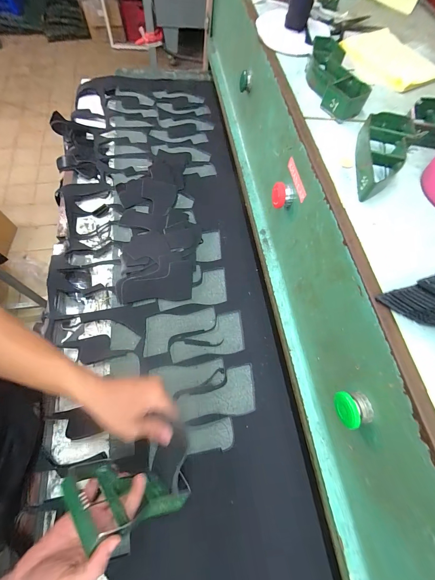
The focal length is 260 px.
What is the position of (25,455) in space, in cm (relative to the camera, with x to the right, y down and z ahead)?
(-29.0, 24.9, 38.5)

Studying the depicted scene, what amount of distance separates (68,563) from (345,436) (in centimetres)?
35.2

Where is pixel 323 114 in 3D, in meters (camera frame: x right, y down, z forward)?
(0.159, -0.263, 0.383)

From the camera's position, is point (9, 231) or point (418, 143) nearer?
point (418, 143)

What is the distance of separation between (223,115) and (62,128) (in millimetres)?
475

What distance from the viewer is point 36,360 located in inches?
13.41

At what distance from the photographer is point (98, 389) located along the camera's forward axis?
35.2cm

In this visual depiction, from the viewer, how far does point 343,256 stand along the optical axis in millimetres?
301

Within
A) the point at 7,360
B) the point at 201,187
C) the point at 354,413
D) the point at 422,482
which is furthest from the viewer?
the point at 201,187

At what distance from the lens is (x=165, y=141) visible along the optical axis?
0.774 metres

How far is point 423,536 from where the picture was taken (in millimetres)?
234

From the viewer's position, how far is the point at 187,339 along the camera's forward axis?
20.95 inches

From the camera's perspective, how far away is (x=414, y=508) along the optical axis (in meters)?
0.244

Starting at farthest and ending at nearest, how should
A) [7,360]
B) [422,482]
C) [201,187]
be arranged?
1. [201,187]
2. [7,360]
3. [422,482]

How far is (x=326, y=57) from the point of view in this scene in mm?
392

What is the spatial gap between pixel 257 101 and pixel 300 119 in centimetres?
22.6

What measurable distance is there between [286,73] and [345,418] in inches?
20.62

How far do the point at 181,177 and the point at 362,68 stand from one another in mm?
441

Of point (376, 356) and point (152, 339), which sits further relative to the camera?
point (152, 339)

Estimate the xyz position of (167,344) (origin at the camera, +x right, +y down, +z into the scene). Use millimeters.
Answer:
(-104, 113, 526)

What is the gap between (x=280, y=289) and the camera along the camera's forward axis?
18.98 inches

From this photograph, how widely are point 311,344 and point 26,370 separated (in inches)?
15.93

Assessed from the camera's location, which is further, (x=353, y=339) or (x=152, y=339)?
(x=152, y=339)
